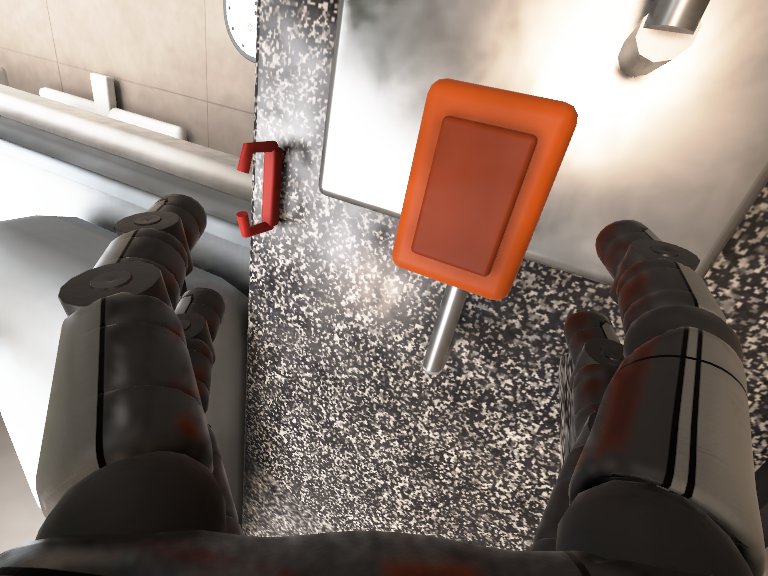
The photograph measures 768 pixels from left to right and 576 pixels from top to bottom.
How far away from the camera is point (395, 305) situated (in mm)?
425

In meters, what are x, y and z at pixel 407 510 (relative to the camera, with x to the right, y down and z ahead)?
(0.035, 0.328, 0.547)

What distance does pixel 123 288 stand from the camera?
0.073m

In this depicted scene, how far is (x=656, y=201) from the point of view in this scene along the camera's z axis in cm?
25.4

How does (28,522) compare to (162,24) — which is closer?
(162,24)

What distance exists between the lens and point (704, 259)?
25.5cm

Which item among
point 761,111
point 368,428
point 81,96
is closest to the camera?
point 761,111

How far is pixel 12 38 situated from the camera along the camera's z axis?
179.5 centimetres

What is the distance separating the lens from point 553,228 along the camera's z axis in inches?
11.22

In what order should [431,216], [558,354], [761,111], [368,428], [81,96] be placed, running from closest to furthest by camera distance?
[431,216]
[761,111]
[558,354]
[368,428]
[81,96]

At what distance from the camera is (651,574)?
0.034 metres

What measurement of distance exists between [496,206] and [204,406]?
14.5cm

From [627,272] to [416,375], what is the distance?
1.213ft

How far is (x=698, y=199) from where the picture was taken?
0.245 metres

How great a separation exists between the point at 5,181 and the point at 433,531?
107.5 centimetres

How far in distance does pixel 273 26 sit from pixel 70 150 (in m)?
0.645

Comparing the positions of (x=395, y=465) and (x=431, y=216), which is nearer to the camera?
(x=431, y=216)

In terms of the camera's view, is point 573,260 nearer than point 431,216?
No

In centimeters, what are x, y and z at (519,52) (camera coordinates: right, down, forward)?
(9.2, -16.1, 25.3)

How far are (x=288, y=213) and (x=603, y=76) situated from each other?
1.066 ft

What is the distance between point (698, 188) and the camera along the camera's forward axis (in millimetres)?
243

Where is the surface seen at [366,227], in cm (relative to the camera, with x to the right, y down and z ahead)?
(-1.9, -6.6, 40.3)

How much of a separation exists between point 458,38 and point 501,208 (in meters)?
0.166
